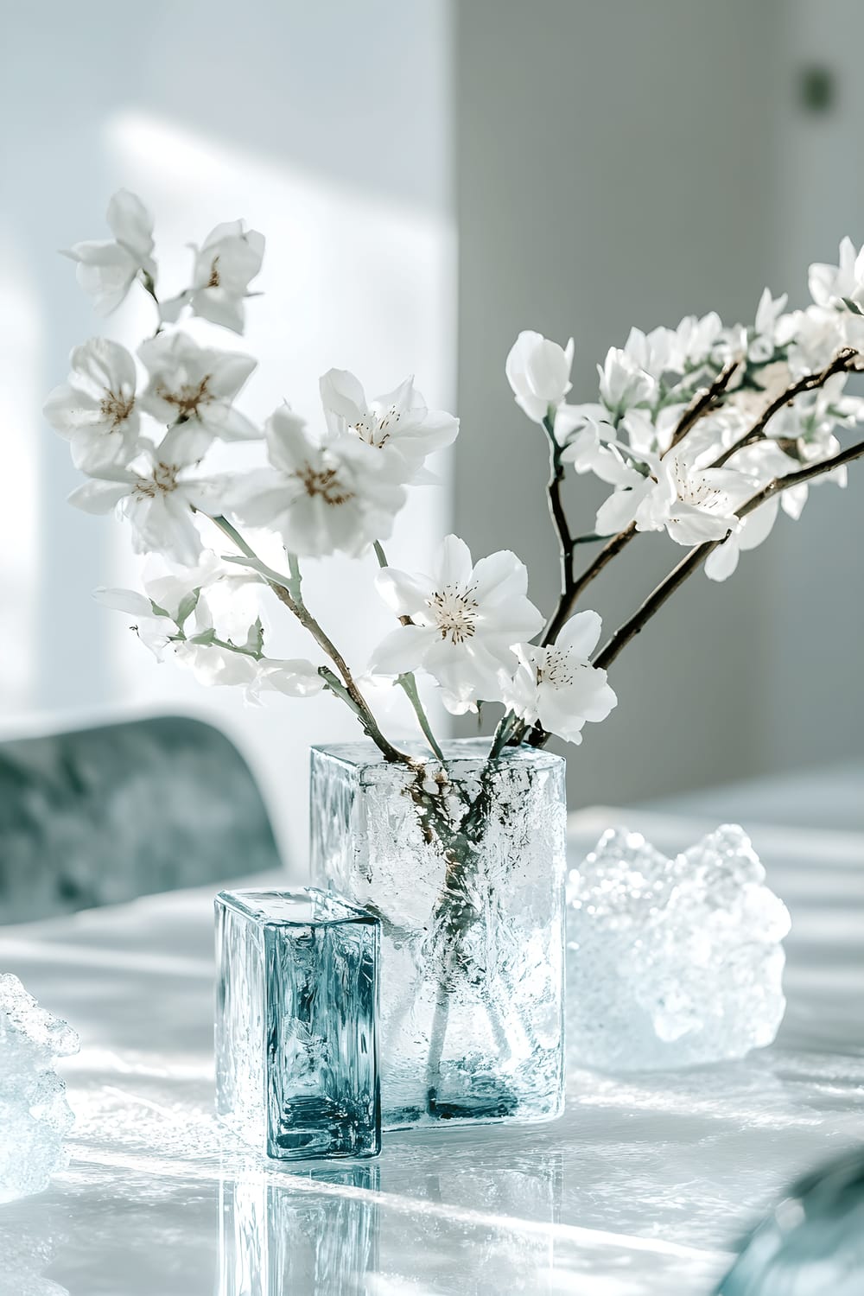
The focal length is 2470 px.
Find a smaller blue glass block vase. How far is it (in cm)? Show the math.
Location: (298, 1023)
Edges: (285, 891), (311, 1158)
Span in pixels = √((311 - 285)² + (1158 - 891)²) = 268 px
Real span ≈ 9.9 cm
Distance = focal length × real span / span in pixels = 2470 × 9.9 / 268 = 91.2 cm
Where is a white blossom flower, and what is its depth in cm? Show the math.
Location: (457, 621)
Edges: (384, 674), (524, 569)
Span in pixels = √((524 - 384)² + (674 - 569)²) = 175 px
Real span ≈ 6.3 cm
Distance = focal length × real span / span in pixels = 2470 × 6.3 / 175 = 88.9 cm
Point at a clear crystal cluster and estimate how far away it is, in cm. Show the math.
Location: (671, 954)
Edges: (627, 1068), (726, 824)
Span in pixels = √((726 - 627)² + (1068 - 824)²) = 263 px
Real span ≈ 11.3 cm
Distance = focal length × real span / span in pixels = 2470 × 11.3 / 263 = 106.1 cm
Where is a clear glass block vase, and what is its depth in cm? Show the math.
Location: (454, 922)
Edges: (420, 751), (493, 1120)
Span in pixels = √((493 - 420)² + (1120 - 751)²) = 376 px
Real span ≈ 14.3 cm
Distance = focal length × real span / span in pixels = 2470 × 14.3 / 376 = 93.9 cm
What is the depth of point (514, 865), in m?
0.94
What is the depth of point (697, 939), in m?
1.06
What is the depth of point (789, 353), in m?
1.03
